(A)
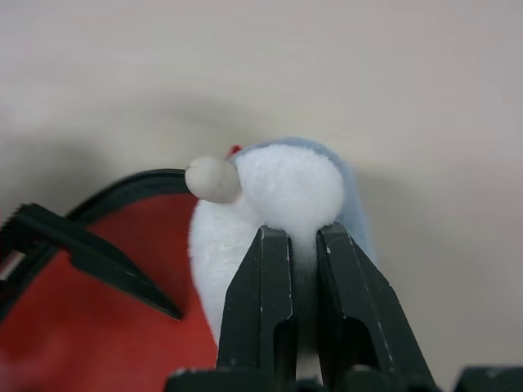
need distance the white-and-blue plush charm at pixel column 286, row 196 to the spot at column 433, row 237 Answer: They're about 0.090 m apart.
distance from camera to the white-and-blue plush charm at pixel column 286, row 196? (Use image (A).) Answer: About 0.091 m from the camera.
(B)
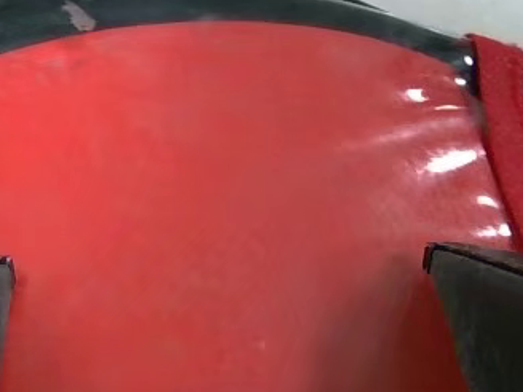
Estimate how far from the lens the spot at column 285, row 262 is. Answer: About 0.111 m from the camera.
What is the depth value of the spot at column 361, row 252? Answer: That's 0.114 m.
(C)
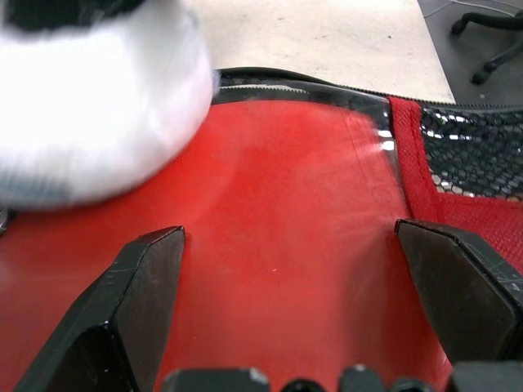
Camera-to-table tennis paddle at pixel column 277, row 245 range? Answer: 0.106 m or so.
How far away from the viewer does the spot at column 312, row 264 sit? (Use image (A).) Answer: Depth: 0.084 m.
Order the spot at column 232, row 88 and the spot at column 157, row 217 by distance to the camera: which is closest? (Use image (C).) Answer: That would be the spot at column 157, row 217.
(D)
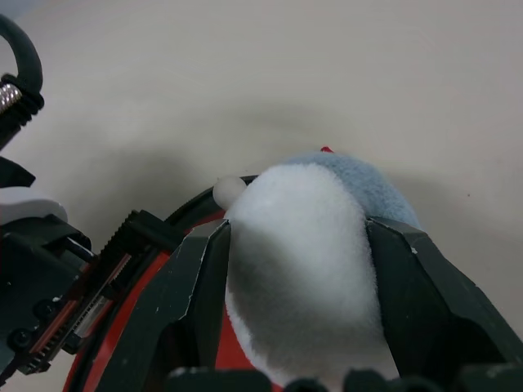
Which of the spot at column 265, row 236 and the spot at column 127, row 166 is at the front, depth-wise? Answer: Looks like the spot at column 265, row 236.
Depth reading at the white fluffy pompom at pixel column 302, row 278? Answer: Roughly 0.087 m from the viewpoint.
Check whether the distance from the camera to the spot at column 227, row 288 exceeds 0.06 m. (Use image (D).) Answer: yes
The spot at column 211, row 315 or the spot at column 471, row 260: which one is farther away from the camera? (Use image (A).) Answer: The spot at column 471, row 260 is further.
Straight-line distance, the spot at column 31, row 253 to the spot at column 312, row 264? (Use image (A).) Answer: Around 0.134 m, point to point.
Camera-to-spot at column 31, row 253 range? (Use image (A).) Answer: 0.146 m, roughly.
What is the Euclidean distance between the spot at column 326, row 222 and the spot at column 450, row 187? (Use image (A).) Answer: Roughly 0.099 m.
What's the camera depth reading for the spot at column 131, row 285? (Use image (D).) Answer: Maybe 0.151 m.
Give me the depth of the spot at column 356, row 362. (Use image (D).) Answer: Roughly 0.082 m.
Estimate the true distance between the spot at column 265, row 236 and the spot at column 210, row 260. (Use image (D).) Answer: My estimate is 0.024 m.
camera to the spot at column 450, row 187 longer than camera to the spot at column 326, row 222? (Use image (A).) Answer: yes
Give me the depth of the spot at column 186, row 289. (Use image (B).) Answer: Close to 0.106 m.
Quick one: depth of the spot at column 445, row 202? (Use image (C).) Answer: It's roughly 0.111 m from the lens.
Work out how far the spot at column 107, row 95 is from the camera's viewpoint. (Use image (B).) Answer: I'd estimate 0.119 m.
